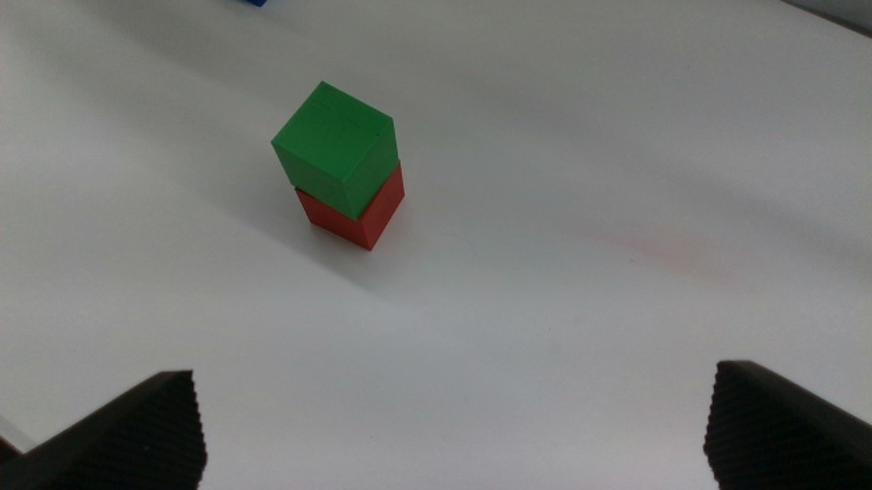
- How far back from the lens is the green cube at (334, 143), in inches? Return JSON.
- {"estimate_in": 13.3}
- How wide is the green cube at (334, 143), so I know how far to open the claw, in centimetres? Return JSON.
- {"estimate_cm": 6.7}
